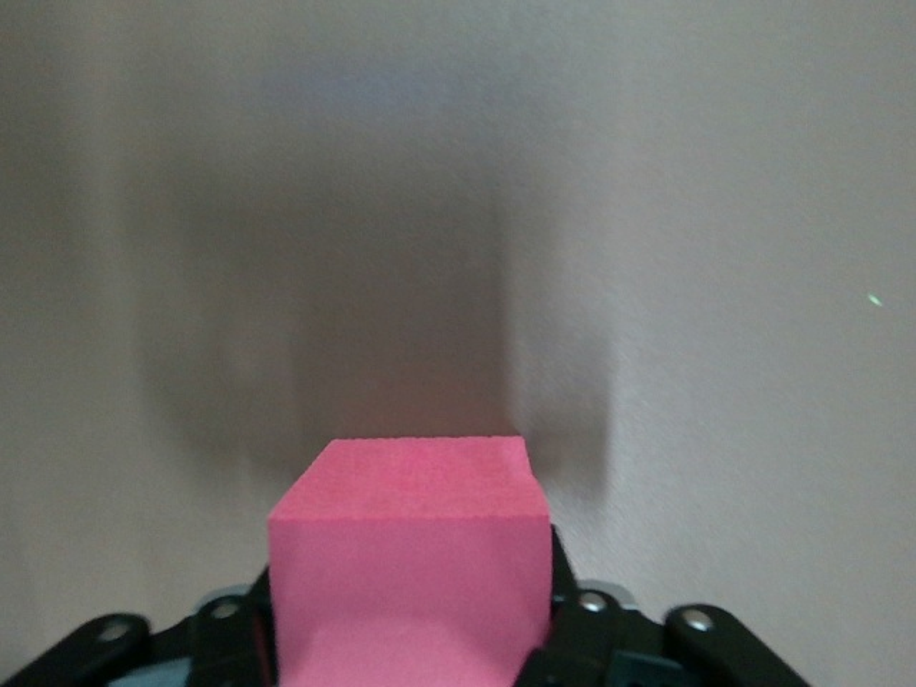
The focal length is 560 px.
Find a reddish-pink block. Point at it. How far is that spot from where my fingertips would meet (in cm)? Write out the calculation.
Where the fingertips would meet: at (424, 547), depth ~ 16.4 cm
Reddish-pink block: at (411, 543), depth ~ 11.3 cm
Ahead = object depth - fingertip depth = 11.3 - 16.4 = -5.1 cm
Right of the fingertips ~ 0.1 cm
Down from the fingertips ~ -1.9 cm
Distance = sqrt(ahead**2 + right**2 + down**2) = sqrt((-5.1)**2 + 0.1**2 + (-1.9)**2) = 5.4 cm
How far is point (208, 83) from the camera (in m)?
0.163
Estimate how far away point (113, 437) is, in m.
0.173
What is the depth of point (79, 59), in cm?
16.4
